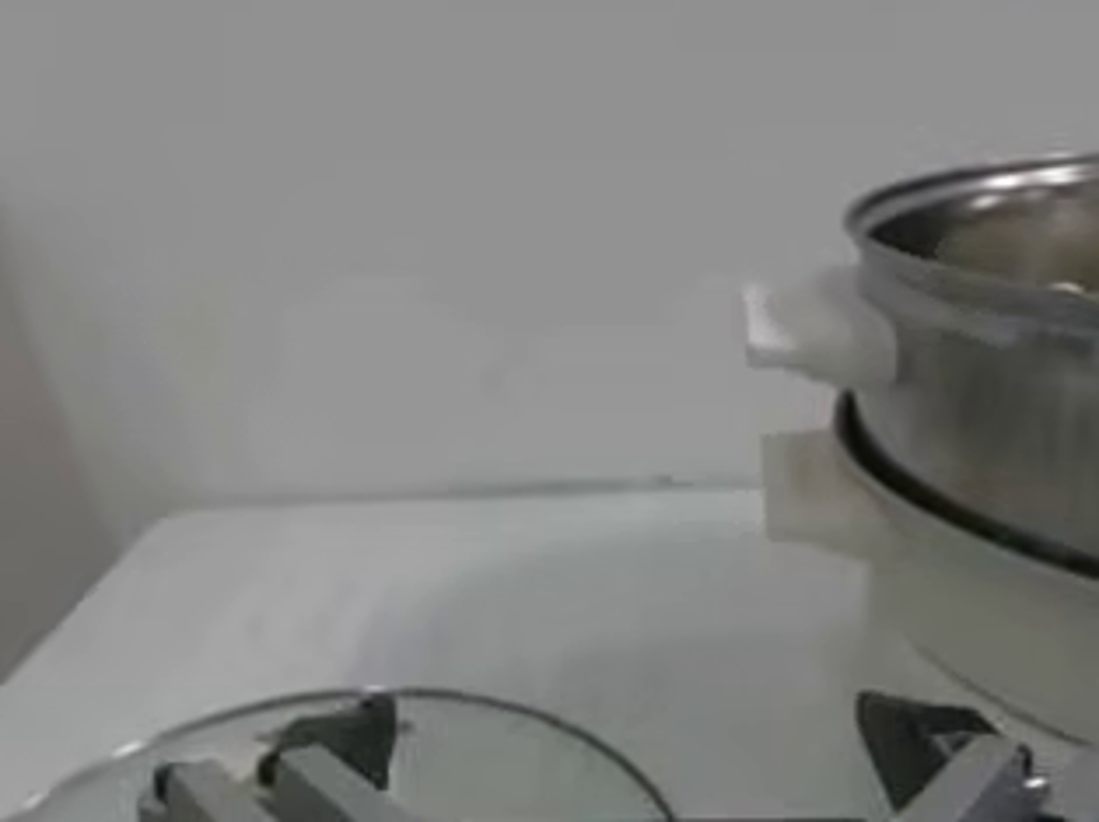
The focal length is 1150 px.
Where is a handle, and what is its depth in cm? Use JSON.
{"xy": [820, 337], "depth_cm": 35.6}
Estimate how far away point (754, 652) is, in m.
0.552
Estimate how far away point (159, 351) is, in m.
0.737
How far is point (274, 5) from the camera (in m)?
0.656
